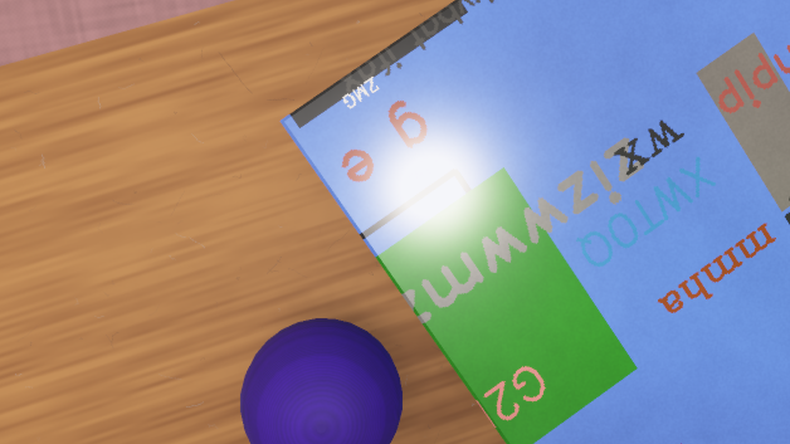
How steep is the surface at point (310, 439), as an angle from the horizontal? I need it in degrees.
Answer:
10°
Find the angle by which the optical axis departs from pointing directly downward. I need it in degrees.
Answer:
6°
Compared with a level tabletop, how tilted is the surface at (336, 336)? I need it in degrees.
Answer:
66°
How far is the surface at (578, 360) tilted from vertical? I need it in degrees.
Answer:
90°
